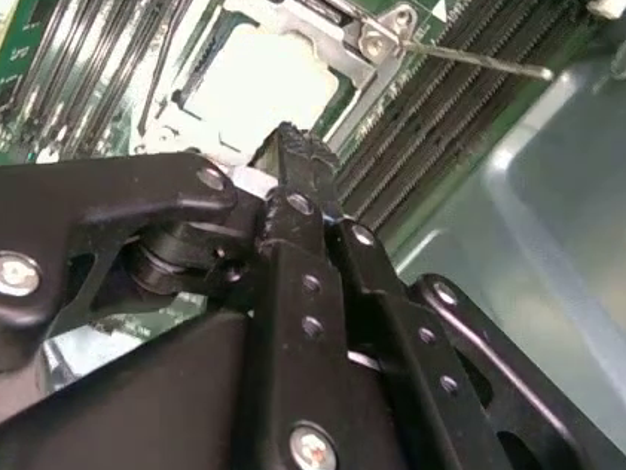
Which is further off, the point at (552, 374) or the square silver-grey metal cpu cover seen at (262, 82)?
The square silver-grey metal cpu cover seen at (262, 82).

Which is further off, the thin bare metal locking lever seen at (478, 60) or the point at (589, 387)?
The thin bare metal locking lever seen at (478, 60).

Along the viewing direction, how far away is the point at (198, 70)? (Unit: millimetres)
203 millimetres.

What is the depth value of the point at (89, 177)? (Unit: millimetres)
91 millimetres.

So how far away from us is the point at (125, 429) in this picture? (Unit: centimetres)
6.2 centimetres.

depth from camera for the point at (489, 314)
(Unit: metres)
0.206 metres.

